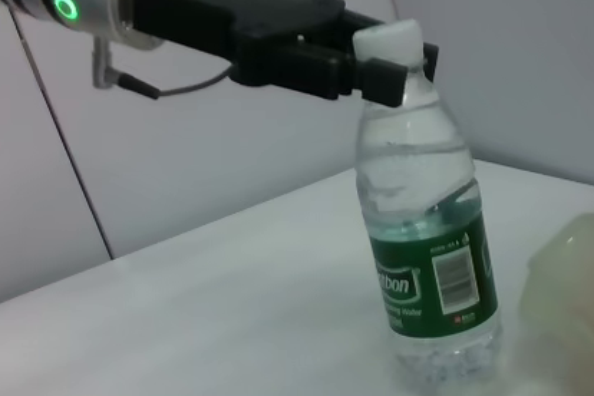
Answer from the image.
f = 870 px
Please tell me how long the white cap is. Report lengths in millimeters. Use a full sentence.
Measured along its longest side, the white cap is about 33 millimeters.

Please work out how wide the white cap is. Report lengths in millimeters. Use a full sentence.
From the image, the width of the white cap is estimated at 17 millimeters.

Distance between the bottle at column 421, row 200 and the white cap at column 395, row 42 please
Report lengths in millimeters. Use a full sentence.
In the real scene, the bottle at column 421, row 200 and the white cap at column 395, row 42 are separated by 78 millimeters, point to point.

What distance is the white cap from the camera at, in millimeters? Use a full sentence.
Along the camera's viewing axis, the white cap is 411 millimeters out.

